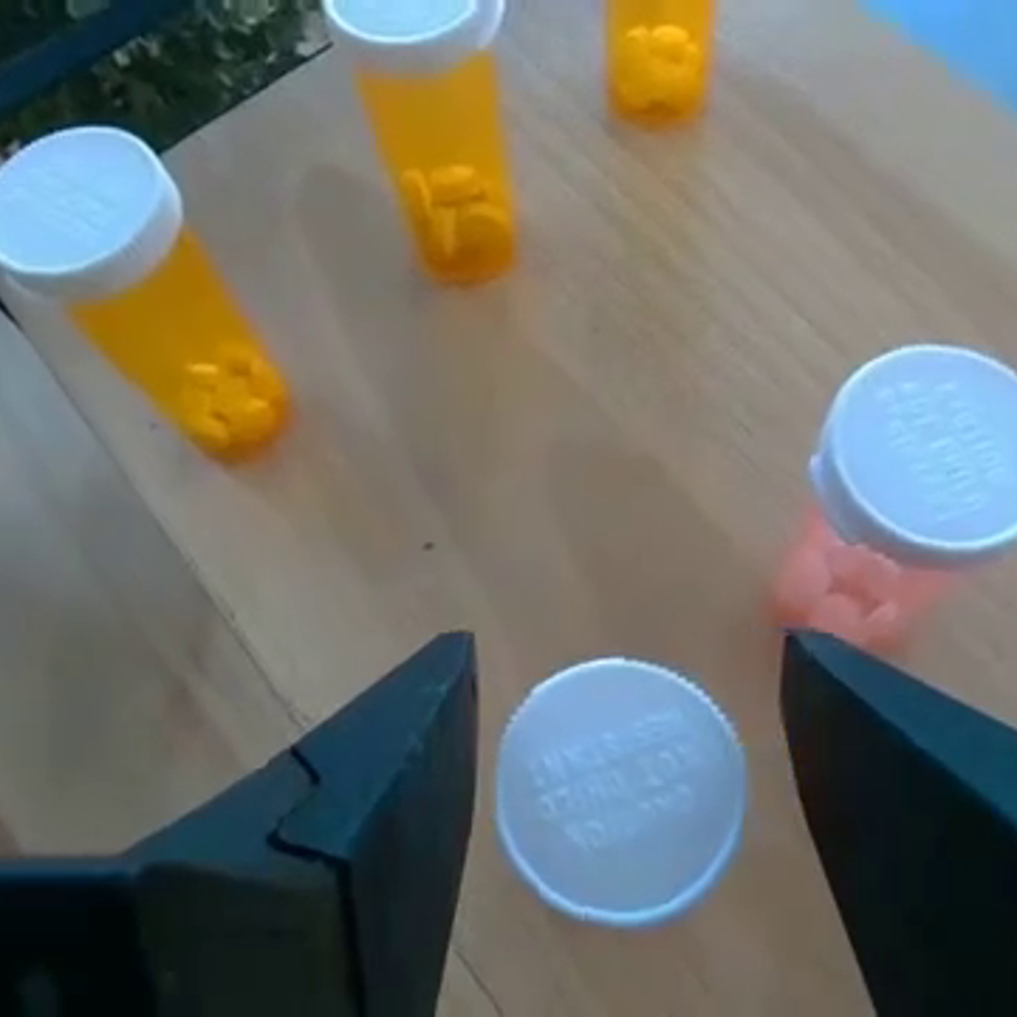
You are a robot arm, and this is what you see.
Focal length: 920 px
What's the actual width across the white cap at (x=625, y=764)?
1.0 inches
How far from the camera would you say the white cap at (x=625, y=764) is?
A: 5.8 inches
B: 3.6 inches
B
